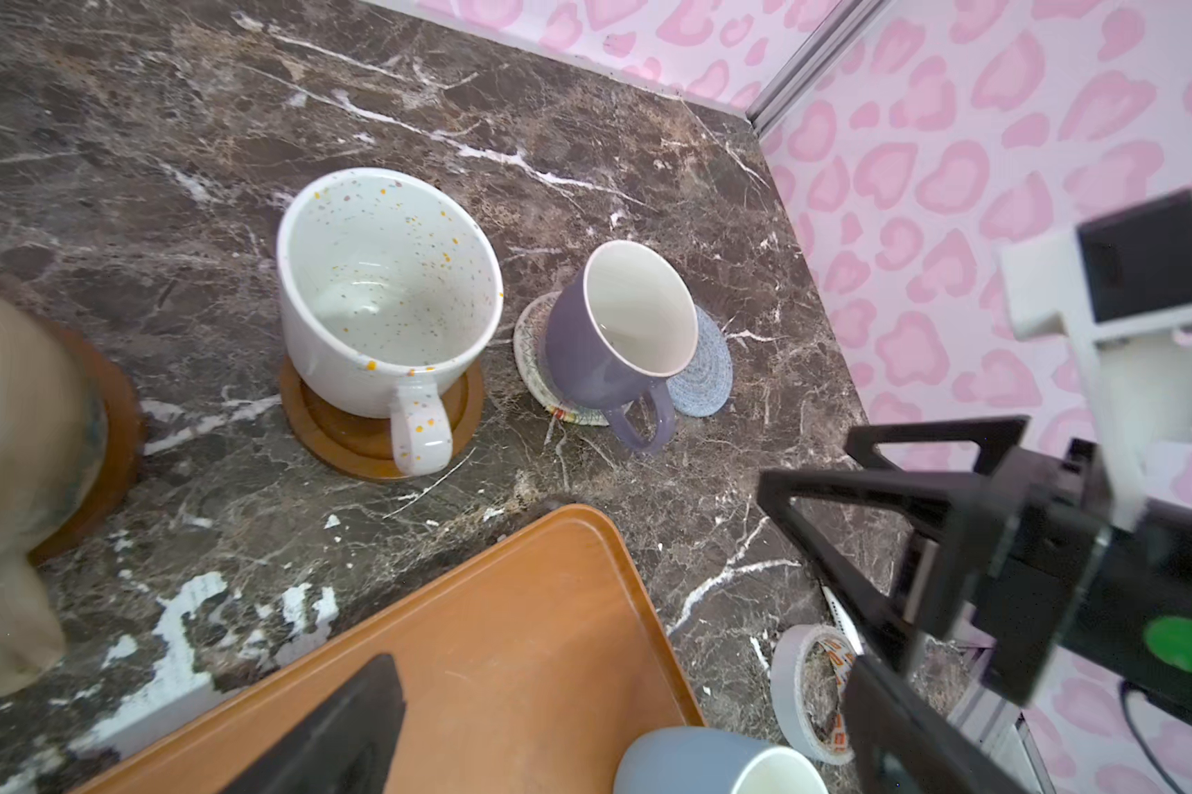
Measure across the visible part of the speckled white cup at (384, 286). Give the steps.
Real size ~ 10.9 cm
Opposite edges: (343, 410), (420, 180)
Apparent size = sqrt((420 - 343)**2 + (410 - 180)**2) = 243 px
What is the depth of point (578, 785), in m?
0.272
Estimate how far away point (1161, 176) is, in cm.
41.3
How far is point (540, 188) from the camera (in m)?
0.400
